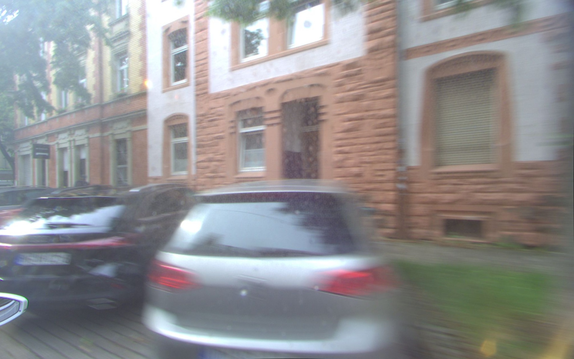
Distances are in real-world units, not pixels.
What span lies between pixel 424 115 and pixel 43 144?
19.2 metres

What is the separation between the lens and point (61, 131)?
16.2m

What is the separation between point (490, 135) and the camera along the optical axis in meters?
6.25

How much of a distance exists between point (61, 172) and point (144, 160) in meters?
7.62

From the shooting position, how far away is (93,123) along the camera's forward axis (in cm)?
1419

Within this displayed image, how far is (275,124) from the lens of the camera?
28.5 ft

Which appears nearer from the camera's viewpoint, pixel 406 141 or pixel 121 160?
pixel 406 141

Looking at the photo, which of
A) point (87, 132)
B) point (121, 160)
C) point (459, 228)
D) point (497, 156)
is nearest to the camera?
point (497, 156)

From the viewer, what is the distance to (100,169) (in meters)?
14.1

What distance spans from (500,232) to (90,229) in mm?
7026

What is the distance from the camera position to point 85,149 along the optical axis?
15.3 meters

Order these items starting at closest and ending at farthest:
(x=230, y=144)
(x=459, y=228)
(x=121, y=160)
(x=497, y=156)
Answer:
(x=497, y=156) < (x=459, y=228) < (x=230, y=144) < (x=121, y=160)

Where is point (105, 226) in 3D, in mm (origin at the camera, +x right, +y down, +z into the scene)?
(-1874, 408, 3030)

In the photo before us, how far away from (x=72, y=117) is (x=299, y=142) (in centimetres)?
1347

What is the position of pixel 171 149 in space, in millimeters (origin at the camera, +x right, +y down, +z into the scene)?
(-4677, -1363, 11858)

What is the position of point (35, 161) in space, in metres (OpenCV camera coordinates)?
(-15.95, -1.44, 18.57)

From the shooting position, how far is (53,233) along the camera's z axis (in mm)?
2851

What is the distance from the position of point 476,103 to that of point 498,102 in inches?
15.6

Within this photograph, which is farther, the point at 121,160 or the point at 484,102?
the point at 121,160

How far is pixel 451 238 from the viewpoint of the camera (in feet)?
21.2

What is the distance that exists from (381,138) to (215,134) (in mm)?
5550

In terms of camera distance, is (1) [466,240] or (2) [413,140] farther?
(2) [413,140]

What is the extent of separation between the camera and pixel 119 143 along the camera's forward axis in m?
13.7
